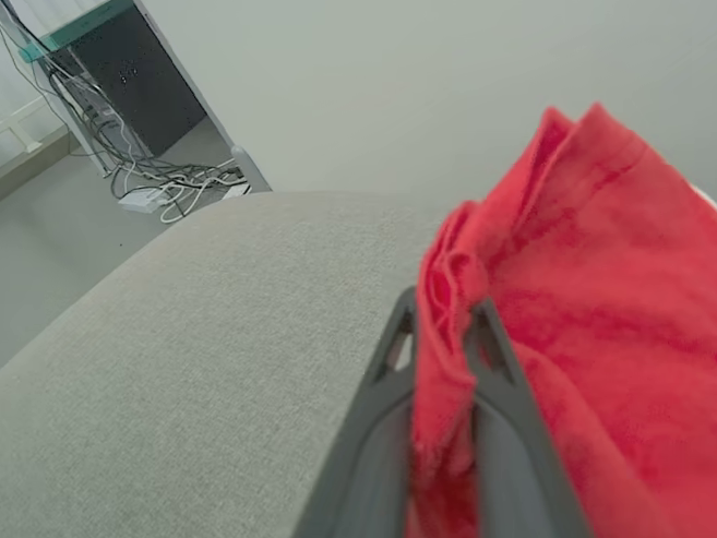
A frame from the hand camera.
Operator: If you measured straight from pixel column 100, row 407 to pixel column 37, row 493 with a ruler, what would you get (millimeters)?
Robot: Looks like 58 mm.
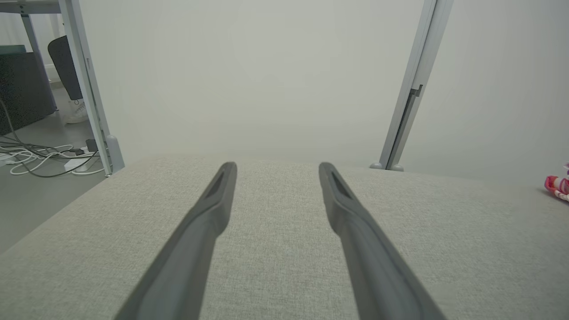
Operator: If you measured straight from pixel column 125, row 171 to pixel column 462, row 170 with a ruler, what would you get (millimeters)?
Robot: Looks like 951 mm.
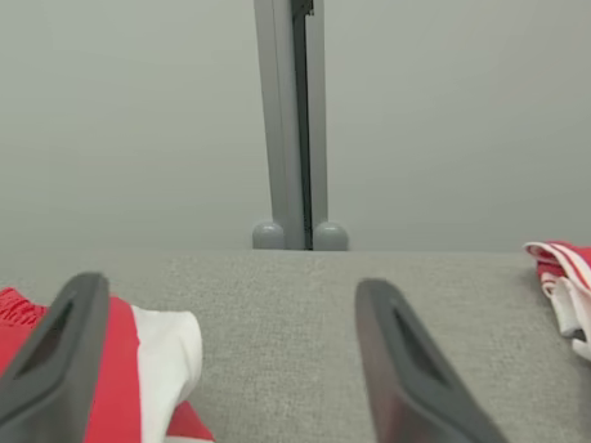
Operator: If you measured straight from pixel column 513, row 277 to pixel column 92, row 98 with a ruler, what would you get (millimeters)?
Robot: Looks like 494 mm.
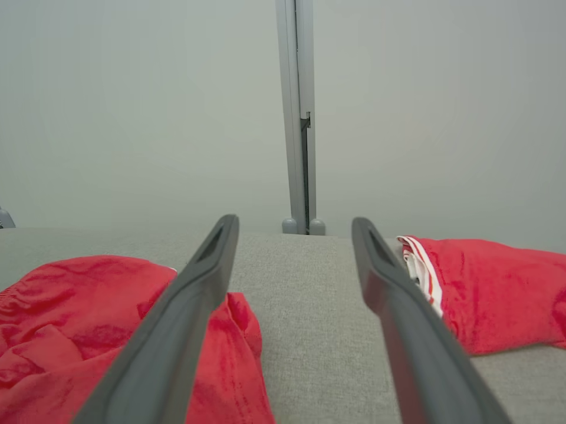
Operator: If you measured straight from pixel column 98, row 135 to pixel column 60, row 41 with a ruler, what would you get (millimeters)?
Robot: Looks like 218 mm.
